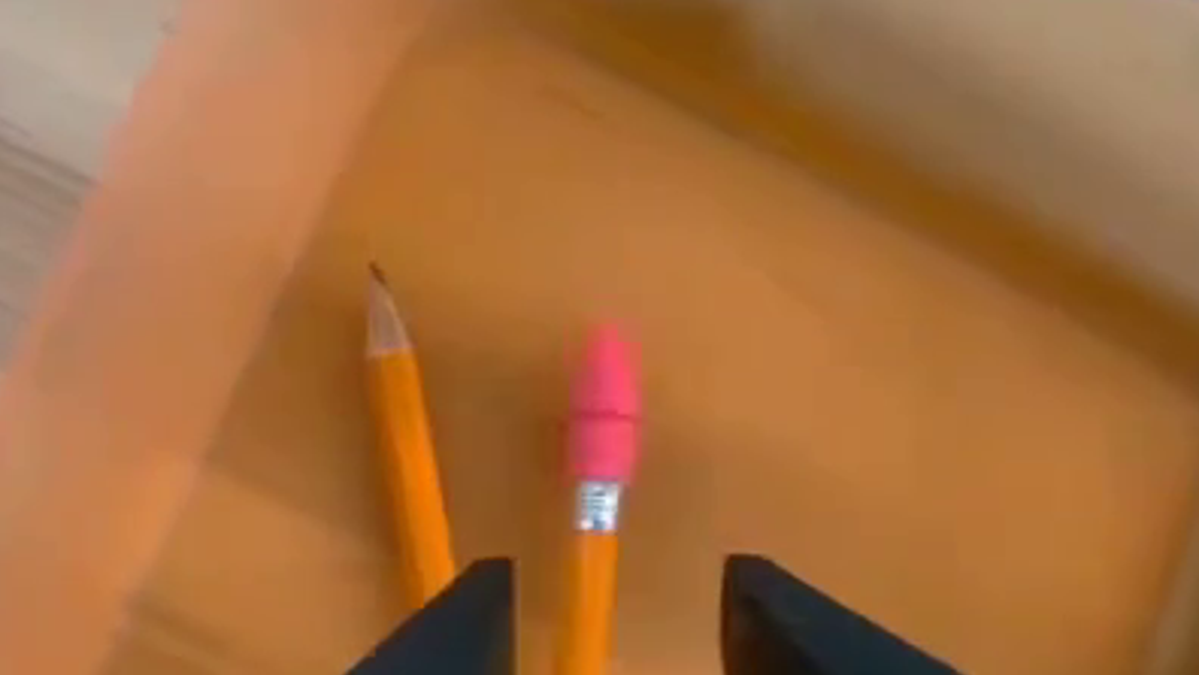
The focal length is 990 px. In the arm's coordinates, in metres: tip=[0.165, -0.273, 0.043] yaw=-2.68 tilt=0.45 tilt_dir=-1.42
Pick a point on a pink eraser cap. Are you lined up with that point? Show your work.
Pink eraser cap: at (604, 422)
Spot straight below the gripper: (569, 569)
Error right in the image ≈ 0.004 m
Error up in the image ≈ 0.022 m
Image right, in the arm's axes = (cos(yaw), sin(yaw)) = (cos(-2.68), sin(-2.68)) = (-0.895, -0.445)
Image up, in the arm's axes = (-sin(yaw), cos(yaw)) = (0.445, -0.895)
Move = error right · image right + error up · image up = 0.004 · (-0.895, -0.445) + 0.022 · (0.445, -0.895) = (0.006, -0.021) m
Goal = tip + move = (0.165, -0.273) + (0.006, -0.021) = (0.171, -0.294) m
Length of the move = √(0.006² + (-0.021)²) = 0.022 m
Lined up (within 0.02 m)? 0.022 ≥ 0.02, so no
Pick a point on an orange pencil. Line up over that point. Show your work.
Orange pencil: at (416, 500)
Spot straight below the gripper: (569, 569)
Error right in the image ≈ -0.024 m
Error up in the image ≈ 0.010 m
Image right, in the arm's axes = (cos(yaw), sin(yaw)) = (cos(-2.68), sin(-2.68)) = (-0.895, -0.445)
Image up, in the arm's axes = (-sin(yaw), cos(yaw)) = (0.445, -0.895)
Move = error right · image right + error up · image up = -0.024 · (-0.895, -0.445) + 0.010 · (0.445, -0.895) = (0.026, 0.002) m
Goal = tip + move = (0.165, -0.273) + (0.026, 0.002) = (0.191, -0.271) m
Length of the move = √(0.026² + 0.002²) = 0.026 m
Lined up to begin with (within 0.02 m)? 0.026 ≥ 0.02, so no
